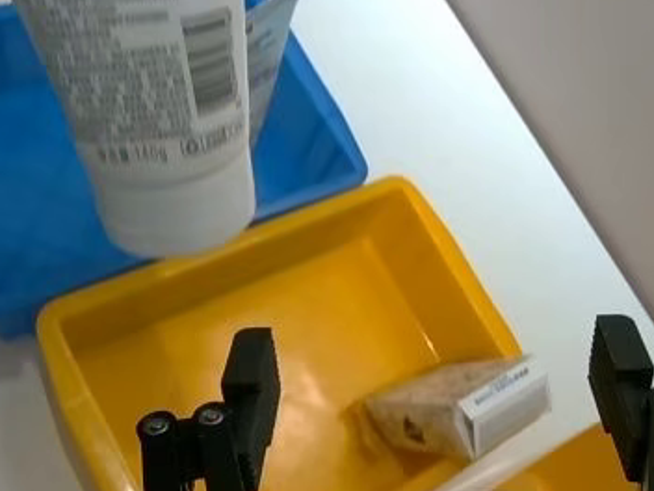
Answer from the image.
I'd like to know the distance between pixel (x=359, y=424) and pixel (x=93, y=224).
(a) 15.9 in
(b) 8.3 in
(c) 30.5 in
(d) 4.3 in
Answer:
b
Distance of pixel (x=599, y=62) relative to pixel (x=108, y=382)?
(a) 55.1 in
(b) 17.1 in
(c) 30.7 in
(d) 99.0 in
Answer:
b
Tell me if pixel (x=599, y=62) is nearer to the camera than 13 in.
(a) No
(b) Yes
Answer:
a
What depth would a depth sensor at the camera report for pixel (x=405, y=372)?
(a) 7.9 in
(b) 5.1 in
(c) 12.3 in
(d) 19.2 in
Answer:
d
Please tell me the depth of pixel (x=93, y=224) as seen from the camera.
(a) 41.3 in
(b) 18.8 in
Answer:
b
